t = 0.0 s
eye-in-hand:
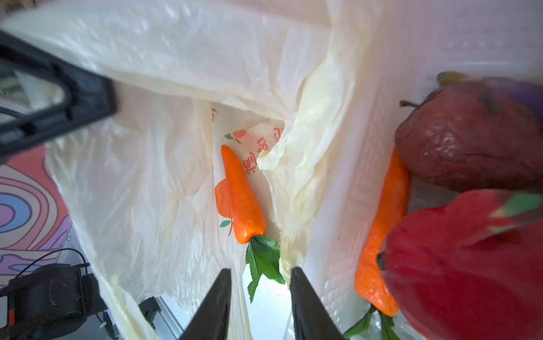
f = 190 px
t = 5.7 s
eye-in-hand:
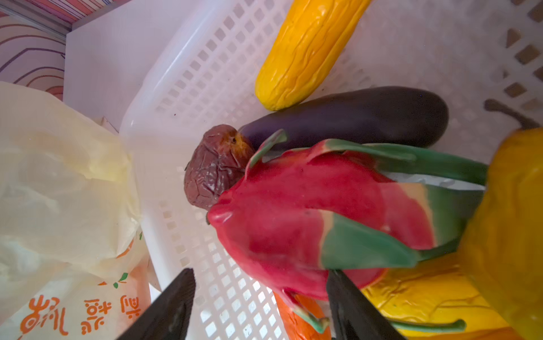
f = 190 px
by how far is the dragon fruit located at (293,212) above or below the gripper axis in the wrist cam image Jog 2.9 cm up.
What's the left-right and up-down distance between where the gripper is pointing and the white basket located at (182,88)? 7.2 cm left and 7.1 cm up should do it.
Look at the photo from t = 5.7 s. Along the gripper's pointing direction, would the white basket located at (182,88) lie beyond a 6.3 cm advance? yep
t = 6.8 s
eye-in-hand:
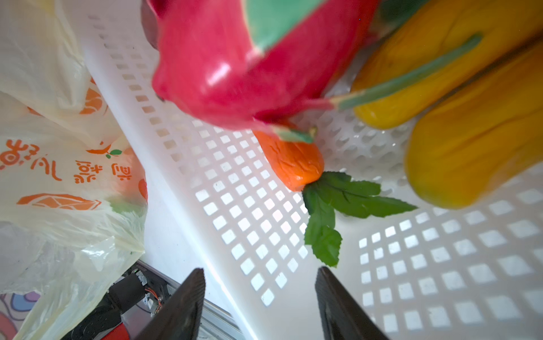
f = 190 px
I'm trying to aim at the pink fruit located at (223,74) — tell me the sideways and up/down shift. 1.2 cm left and 8.5 cm up to line up with the pink fruit located at (223,74).
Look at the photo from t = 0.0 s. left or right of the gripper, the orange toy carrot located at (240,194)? I'd say left.
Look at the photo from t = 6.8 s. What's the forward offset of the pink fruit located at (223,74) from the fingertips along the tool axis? About 1.2 cm, forward only.
